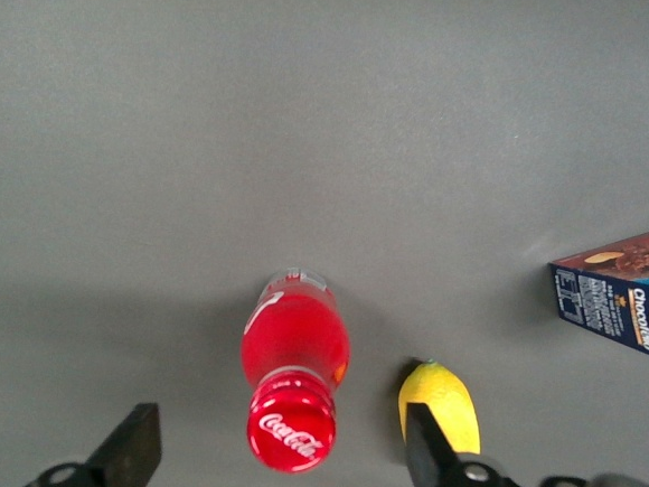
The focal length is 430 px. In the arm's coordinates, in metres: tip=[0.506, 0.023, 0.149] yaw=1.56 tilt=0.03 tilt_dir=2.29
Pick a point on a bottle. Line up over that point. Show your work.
Bottle: pixel (293, 342)
Spot straight below the gripper: (277, 411)
Offset right in the picture ≈ 0.006 m
Offset up in the picture ≈ 0.018 m
Picture right, in the arm's axes = (cos(yaw), sin(yaw)) = (cos(1.56), sin(1.56)) = (0.011, 1.000)
Picture up, in the arm's axes = (-sin(yaw), cos(yaw)) = (-1.000, 0.011)
Move = offset right * picture right + offset up * picture up = 0.006 * (0.011, 1.000) + 0.018 * (-1.000, 0.011) = (-0.018, 0.006) m
New position = tip + move = (0.506, 0.023) + (-0.018, 0.006) = (0.488, 0.029) m
Distance to move = sqrt((-0.018)^2 + 0.006^2) = 0.019 m
Lined up already (within 0.02 m)? 0.019 < 0.02, so yes
